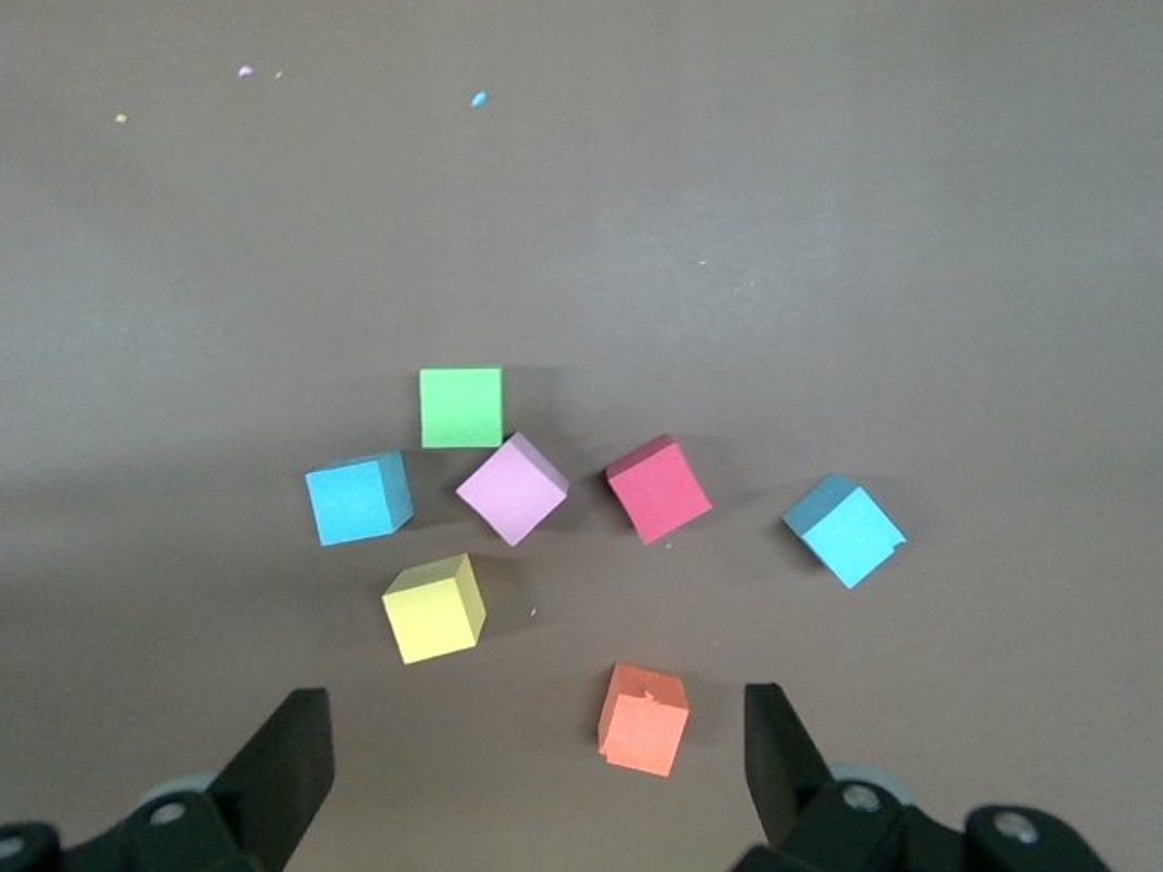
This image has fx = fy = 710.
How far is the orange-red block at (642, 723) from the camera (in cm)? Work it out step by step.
Actual size ≈ 7.9 cm
Opposite edges: (631, 767), (656, 672)
Apparent size = √((656 - 631)² + (767 - 672)²) = 98 px
Distance from the camera = focal length × actual size / apparent size = 710 × 7.9 / 98 = 57.2 cm
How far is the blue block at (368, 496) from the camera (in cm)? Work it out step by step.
Actual size ≈ 7.7 cm
Opposite edges: (312, 509), (408, 488)
Apparent size = √((408 - 312)² + (509 - 488)²) = 98 px
Distance from the camera = focal length × actual size / apparent size = 710 × 7.7 / 98 = 55.8 cm
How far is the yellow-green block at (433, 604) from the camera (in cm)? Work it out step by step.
Actual size ≈ 7.7 cm
Opposite edges: (421, 565), (449, 653)
Apparent size = √((449 - 421)² + (653 - 565)²) = 92 px
Distance from the camera = focal length × actual size / apparent size = 710 × 7.7 / 92 = 59.4 cm
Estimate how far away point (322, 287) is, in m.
0.578
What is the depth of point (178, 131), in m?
0.561
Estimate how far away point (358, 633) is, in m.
0.621
